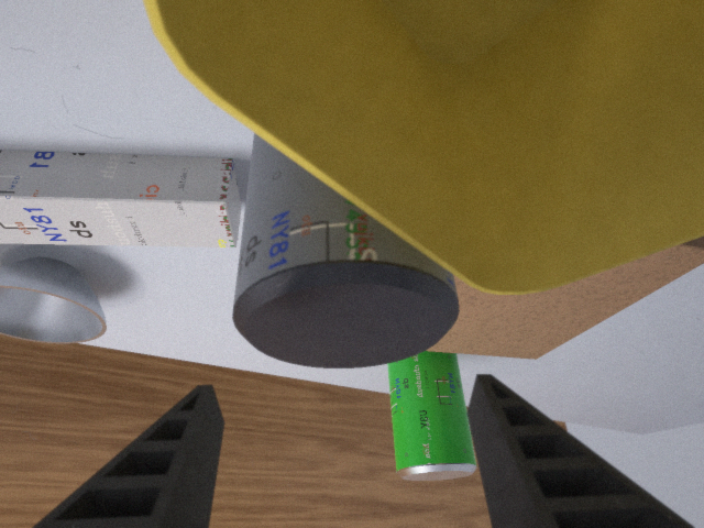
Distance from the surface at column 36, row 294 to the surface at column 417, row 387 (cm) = 29.8 centimeters
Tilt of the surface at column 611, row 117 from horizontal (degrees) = 90 degrees
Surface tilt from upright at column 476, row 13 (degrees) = 90 degrees
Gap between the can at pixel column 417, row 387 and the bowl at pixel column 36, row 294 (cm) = 23.3 centimeters
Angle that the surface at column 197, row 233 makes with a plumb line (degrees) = 90 degrees
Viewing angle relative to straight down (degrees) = 57 degrees
